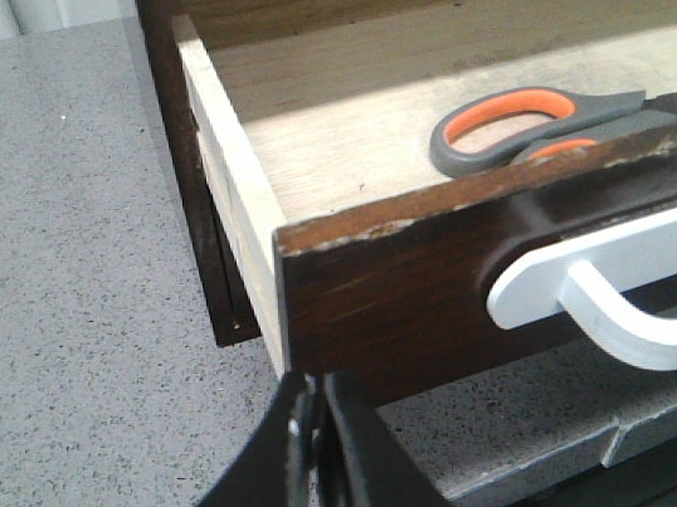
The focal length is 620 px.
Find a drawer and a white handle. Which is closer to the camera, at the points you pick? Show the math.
Drawer: at (404, 289), depth ≈ 16.0 cm
White handle: at (617, 279), depth ≈ 18.0 cm
Compare the depths: 16.0 < 18.0
Closer to the camera: drawer
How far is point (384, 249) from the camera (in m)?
0.147
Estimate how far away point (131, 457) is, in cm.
30.5
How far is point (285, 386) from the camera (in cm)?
10.4
